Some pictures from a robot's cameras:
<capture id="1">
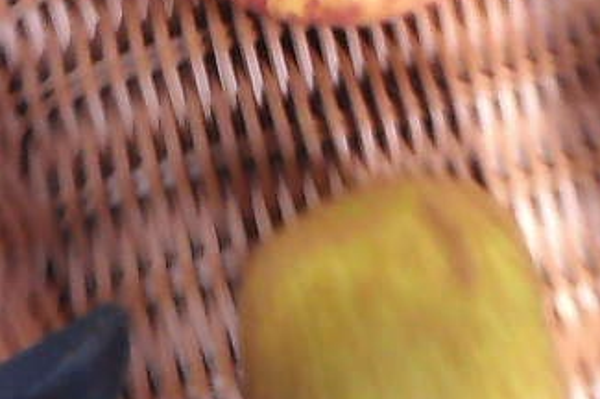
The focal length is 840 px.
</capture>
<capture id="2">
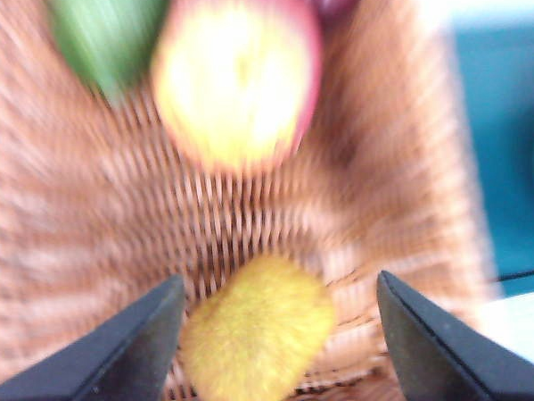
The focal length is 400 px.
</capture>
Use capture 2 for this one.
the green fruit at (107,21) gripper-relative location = left by 7.7 centimetres, up by 7.6 centimetres, forward by 8.7 centimetres
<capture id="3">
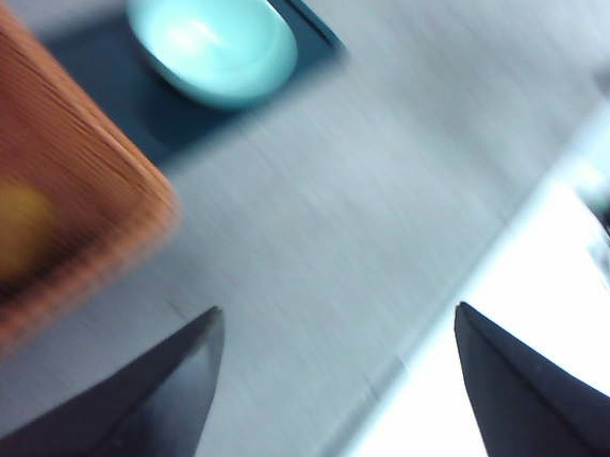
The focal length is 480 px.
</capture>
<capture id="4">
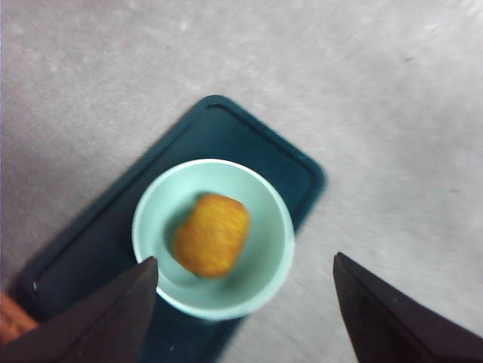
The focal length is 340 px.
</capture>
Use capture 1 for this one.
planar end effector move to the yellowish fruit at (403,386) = left by 0.4 centimetres, down by 0.8 centimetres
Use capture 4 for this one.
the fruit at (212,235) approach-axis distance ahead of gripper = 13.6 centimetres
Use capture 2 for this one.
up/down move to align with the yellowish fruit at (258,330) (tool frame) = down by 3.9 centimetres
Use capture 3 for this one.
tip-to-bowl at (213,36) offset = left by 12.2 centimetres, up by 5.8 centimetres, forward by 38.1 centimetres
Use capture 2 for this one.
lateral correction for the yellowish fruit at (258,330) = left
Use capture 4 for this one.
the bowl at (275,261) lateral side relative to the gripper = right
